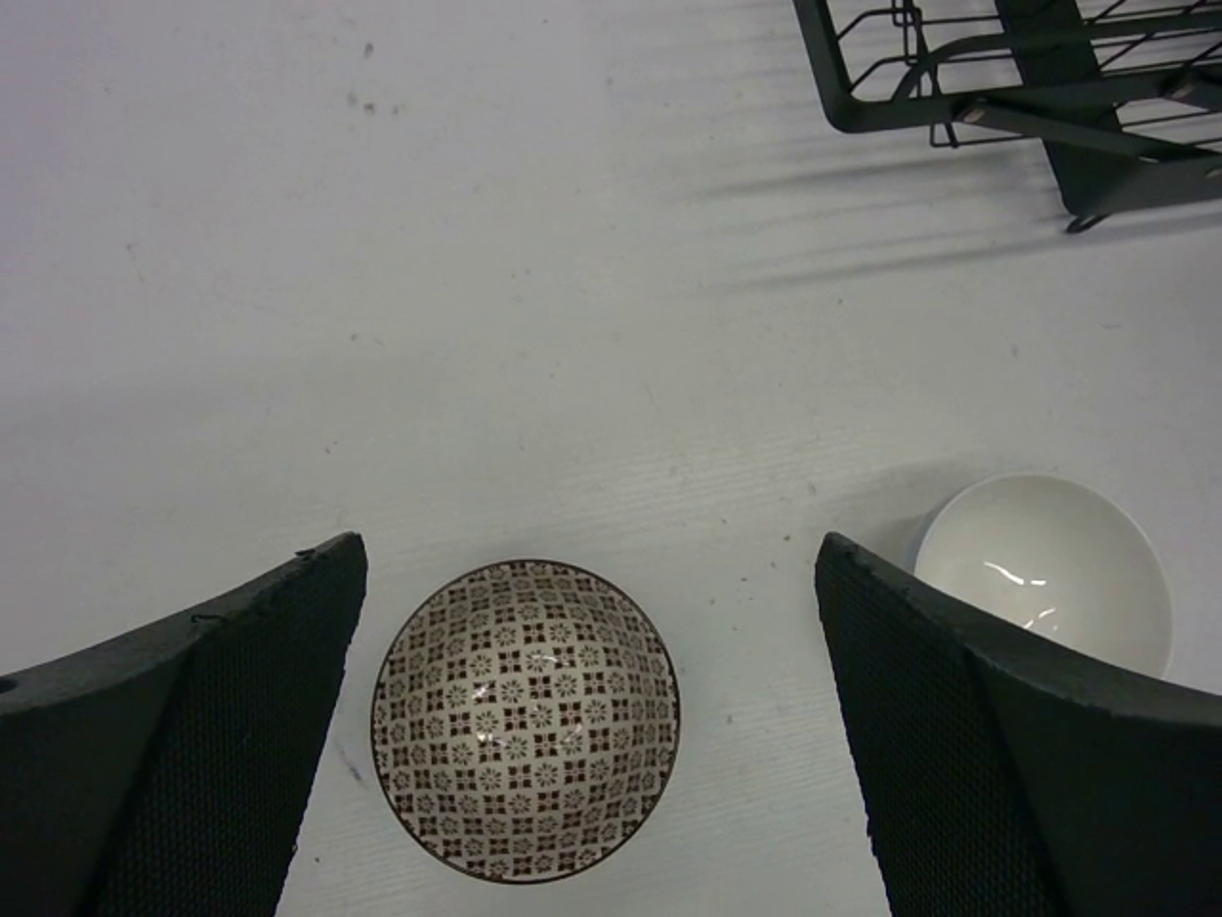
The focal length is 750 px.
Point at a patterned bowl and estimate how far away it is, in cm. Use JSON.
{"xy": [527, 692], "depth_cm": 32.9}
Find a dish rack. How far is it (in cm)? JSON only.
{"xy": [1114, 81], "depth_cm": 30.2}
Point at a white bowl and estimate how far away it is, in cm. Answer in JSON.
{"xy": [1041, 553], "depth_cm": 36.9}
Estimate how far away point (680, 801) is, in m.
0.345
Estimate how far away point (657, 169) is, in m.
0.412
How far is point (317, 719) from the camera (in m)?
0.127
